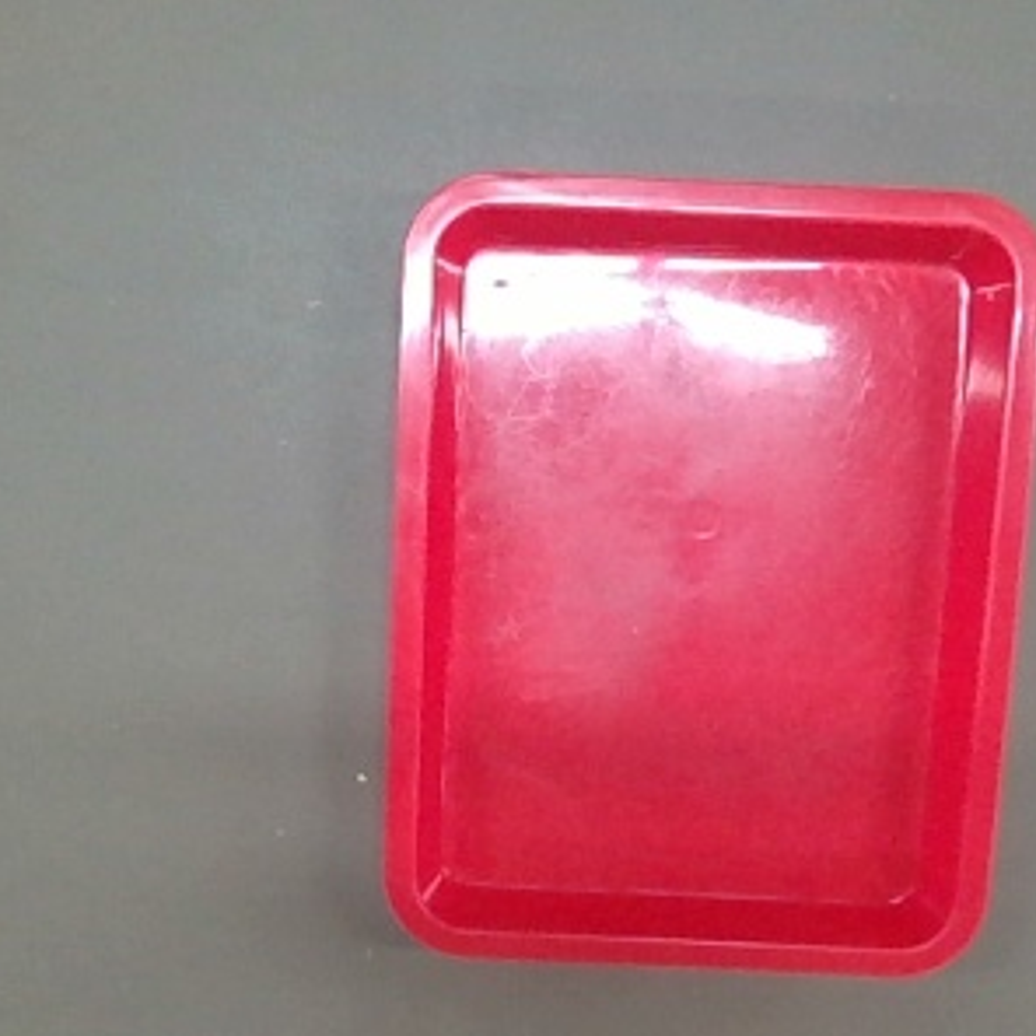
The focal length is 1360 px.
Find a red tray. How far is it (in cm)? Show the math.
Location: (708, 579)
Edges: (695, 964), (729, 188)
Size in pixels = √((729 − 695)² + (964 − 188)²) = 777 px
True size ≈ 32.8 cm
Distance from the camera = focal length × true size ÷ size in pixels = 1360 × 32.8 ÷ 777 = 57.4 cm
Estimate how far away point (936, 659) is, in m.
0.600
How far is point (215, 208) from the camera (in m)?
0.582
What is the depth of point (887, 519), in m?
0.592
